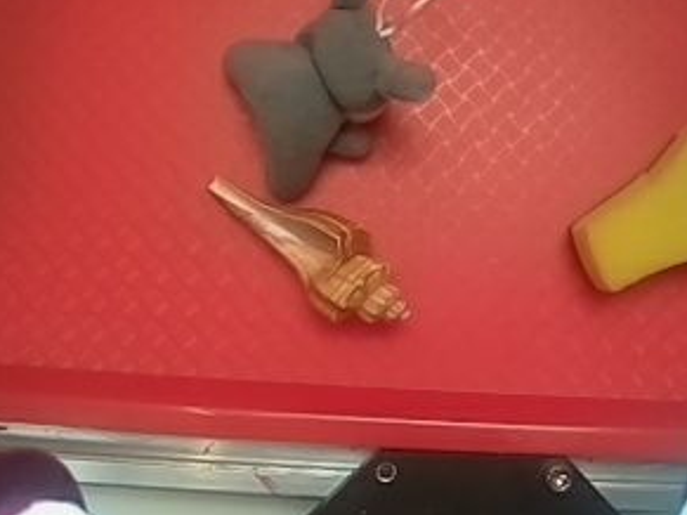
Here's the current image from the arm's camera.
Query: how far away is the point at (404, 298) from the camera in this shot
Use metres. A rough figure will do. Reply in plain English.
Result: The camera is separated from the point at (404, 298) by 0.29 m.
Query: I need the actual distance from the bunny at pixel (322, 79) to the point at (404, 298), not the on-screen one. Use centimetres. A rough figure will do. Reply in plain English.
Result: The 3D distance between the bunny at pixel (322, 79) and the point at (404, 298) comes to 9 cm.
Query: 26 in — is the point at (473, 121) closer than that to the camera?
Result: yep
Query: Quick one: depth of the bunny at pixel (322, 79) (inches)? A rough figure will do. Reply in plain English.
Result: The camera sees the bunny at pixel (322, 79) at a depth of 11 in.
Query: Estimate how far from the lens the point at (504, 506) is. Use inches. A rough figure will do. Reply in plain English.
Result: The point at (504, 506) has a depth from the camera of 10 in.
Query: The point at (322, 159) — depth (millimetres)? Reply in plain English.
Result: The distance between the lens and the point at (322, 159) is 295 mm.
